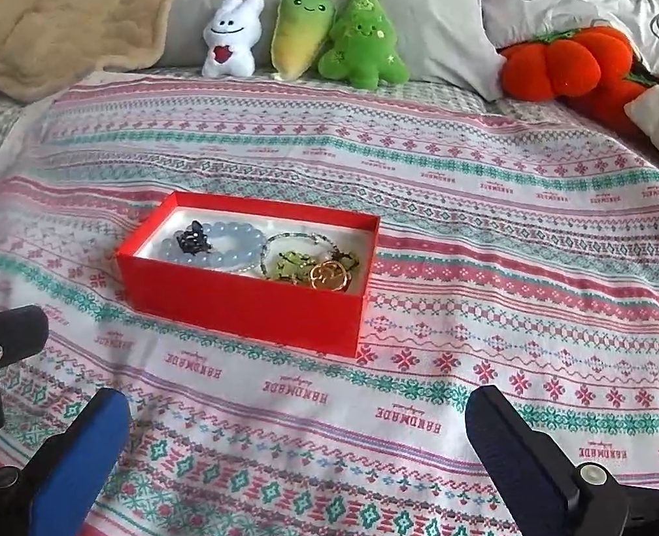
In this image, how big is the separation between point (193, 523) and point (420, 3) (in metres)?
0.859

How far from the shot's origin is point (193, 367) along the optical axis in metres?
0.250

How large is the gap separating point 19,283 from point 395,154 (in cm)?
42.6

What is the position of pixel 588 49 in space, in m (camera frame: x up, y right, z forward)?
(0.435, 0.526, 0.599)

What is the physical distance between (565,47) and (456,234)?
60.2cm

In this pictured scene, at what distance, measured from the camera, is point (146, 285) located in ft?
0.879

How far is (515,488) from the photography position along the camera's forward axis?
7.6 cm

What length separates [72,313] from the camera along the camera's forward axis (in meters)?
0.274

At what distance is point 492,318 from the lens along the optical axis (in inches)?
11.43

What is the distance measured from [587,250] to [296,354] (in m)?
0.320

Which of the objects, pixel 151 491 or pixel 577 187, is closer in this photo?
pixel 151 491

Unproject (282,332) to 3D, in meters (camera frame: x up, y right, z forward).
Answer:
(-0.043, -0.031, 0.266)

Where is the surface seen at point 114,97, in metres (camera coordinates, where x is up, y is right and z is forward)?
(0.295, -0.362, 0.577)

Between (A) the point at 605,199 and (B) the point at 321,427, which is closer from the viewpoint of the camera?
(B) the point at 321,427

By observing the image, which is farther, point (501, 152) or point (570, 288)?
point (501, 152)

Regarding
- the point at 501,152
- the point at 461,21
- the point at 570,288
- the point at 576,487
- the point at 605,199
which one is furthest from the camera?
the point at 461,21

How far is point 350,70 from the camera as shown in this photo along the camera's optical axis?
66.4 cm

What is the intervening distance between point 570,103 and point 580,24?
8.03 inches

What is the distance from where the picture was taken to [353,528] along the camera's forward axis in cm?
16.9

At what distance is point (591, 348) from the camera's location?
26.9 centimetres

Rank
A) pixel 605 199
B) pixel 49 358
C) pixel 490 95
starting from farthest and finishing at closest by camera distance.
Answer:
pixel 490 95
pixel 605 199
pixel 49 358

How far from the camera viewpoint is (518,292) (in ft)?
1.026

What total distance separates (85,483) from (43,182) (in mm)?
514
